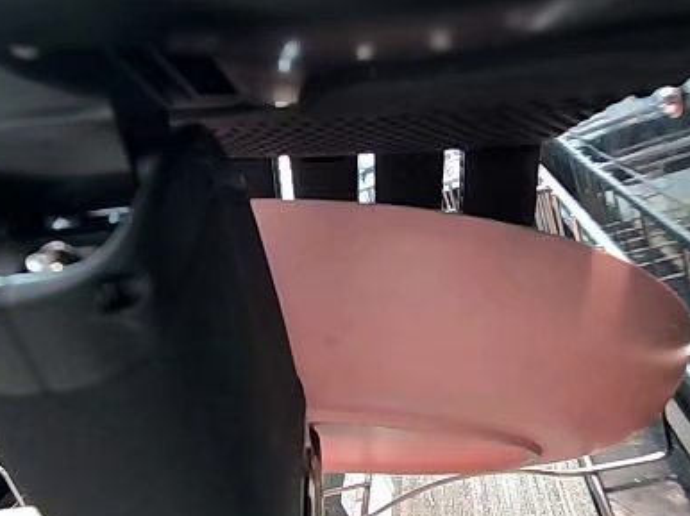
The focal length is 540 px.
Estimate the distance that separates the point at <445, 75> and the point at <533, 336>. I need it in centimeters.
~5.0 cm
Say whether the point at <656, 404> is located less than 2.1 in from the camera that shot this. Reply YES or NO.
NO.
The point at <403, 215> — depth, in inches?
It's 3.5 in away.
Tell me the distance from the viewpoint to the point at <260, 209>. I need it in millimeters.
The depth is 88 mm.
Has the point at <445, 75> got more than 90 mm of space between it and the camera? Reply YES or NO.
NO.
